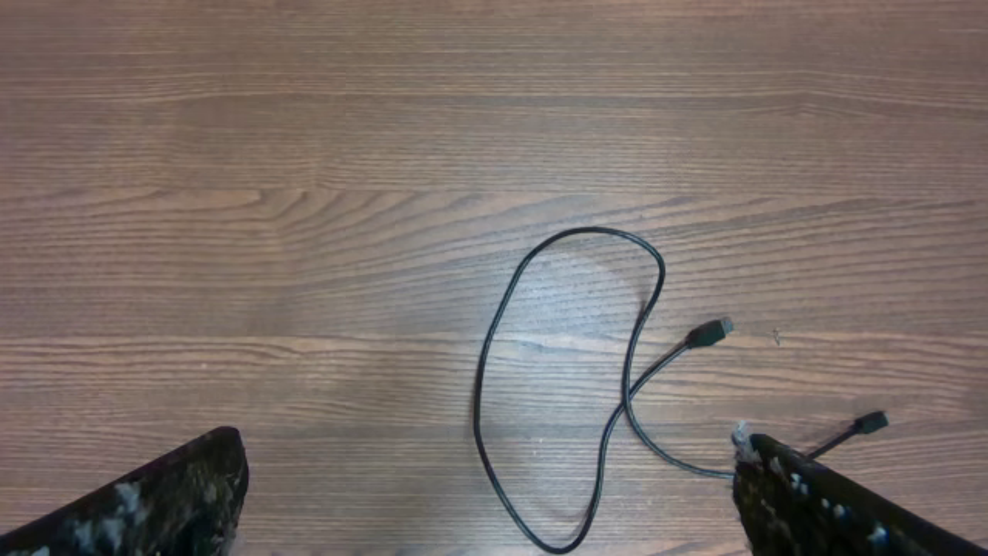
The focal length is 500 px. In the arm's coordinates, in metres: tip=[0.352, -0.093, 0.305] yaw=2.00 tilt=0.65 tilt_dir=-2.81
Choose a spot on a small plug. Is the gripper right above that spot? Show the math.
Small plug: at (712, 331)
Going straight down, the gripper lands at: (464, 396)
Offset right in the picture ~ 0.203 m
Offset up in the picture ~ 0.054 m
Picture right, in the arm's axes = (cos(yaw), sin(yaw)) = (cos(2.00), sin(2.00)) = (-0.416, 0.909)
Picture up, in the arm's axes = (-sin(yaw), cos(yaw)) = (-0.909, -0.416)
Move = offset right * picture right + offset up * picture up = 0.203 * (-0.416, 0.909) + 0.054 * (-0.909, -0.416) = (-0.134, 0.162) m
Target = tip + move = (0.352, -0.093) + (-0.134, 0.162) = (0.218, 0.069) m
Distance to move = sqrt((-0.134)**2 + 0.162**2) = 0.210 m
Lined up (within 0.02 m)? 0.210 >= 0.02, so no
